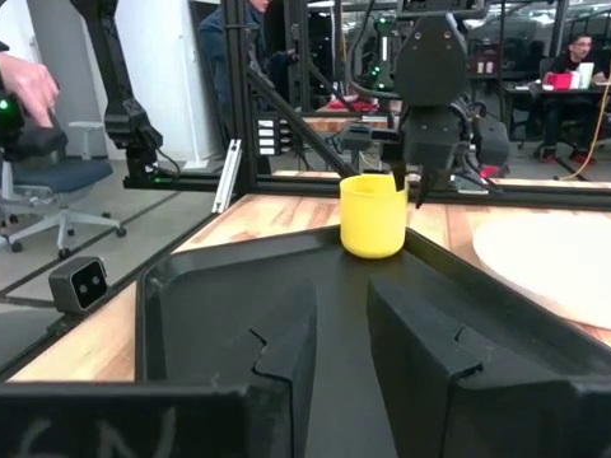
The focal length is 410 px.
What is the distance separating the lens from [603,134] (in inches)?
139.96

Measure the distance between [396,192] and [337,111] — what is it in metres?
1.45

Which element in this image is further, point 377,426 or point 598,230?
point 598,230

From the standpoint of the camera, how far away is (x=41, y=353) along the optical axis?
0.37 m

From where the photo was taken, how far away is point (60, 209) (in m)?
2.81

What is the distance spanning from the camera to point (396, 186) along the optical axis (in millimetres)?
499

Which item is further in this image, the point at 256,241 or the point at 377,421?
the point at 256,241

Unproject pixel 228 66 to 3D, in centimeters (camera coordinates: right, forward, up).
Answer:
(-13.7, 73.7, 28.9)

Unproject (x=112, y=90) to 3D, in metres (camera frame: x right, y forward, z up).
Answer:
(-0.347, 0.747, 0.249)

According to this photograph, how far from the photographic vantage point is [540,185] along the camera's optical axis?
74.6cm

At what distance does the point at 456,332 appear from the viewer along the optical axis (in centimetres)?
7.3

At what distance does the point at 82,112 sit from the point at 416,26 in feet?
14.35

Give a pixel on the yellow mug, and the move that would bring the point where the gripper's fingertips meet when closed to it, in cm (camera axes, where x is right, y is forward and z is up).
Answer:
(373, 216), offset (7.1, 39.7, 3.3)

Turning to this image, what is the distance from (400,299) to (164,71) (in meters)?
4.28

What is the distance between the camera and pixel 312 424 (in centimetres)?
28.9

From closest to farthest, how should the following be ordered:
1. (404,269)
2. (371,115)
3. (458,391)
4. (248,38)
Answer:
1. (458,391)
2. (404,269)
3. (248,38)
4. (371,115)

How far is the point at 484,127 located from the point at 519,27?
4029mm

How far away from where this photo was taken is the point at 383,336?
9.1 centimetres
